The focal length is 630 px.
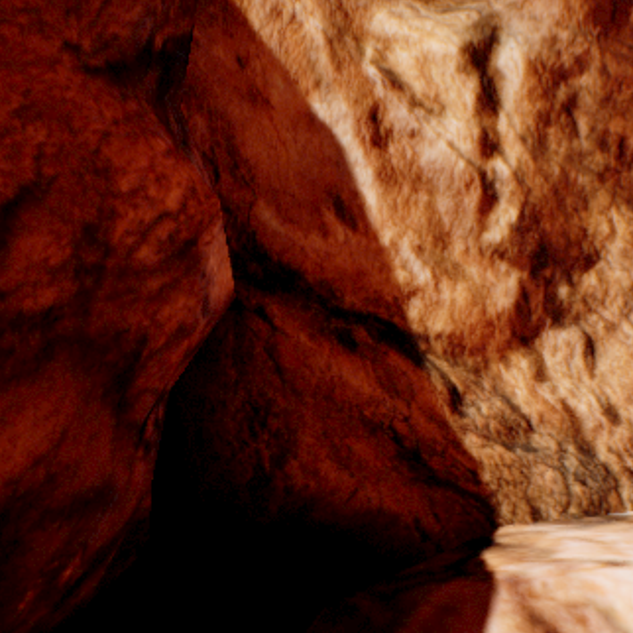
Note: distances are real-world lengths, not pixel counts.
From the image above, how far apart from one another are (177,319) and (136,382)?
488 millimetres

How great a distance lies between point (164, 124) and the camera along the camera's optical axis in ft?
15.1

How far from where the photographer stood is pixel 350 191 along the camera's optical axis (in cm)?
782

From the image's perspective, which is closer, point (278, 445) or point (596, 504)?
point (278, 445)

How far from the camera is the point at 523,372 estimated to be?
8487 mm

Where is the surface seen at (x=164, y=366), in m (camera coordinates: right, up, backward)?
(-1.02, -0.34, -4.11)

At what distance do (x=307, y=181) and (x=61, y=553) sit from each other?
209 inches

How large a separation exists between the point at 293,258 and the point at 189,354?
302cm

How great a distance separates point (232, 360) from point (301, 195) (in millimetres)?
2139

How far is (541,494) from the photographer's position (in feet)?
26.2

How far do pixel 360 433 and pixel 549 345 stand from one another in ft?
9.95

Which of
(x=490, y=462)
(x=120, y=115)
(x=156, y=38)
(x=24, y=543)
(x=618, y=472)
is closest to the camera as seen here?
(x=24, y=543)

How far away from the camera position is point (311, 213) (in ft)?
25.1

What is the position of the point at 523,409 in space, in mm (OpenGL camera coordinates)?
(2464, -1225, -8297)

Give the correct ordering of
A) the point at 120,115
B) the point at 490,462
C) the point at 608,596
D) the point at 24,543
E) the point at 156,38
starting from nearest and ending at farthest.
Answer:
the point at 24,543, the point at 120,115, the point at 156,38, the point at 608,596, the point at 490,462

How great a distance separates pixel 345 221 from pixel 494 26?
2.85 meters

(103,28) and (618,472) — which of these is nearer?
(103,28)

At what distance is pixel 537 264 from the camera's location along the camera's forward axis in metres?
8.54

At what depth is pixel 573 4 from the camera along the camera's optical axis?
29.0 ft

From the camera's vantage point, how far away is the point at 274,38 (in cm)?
768

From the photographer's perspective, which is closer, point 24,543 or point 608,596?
point 24,543

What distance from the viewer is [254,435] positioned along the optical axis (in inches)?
256

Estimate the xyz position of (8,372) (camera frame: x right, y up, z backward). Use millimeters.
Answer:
(-1586, -277, -3025)
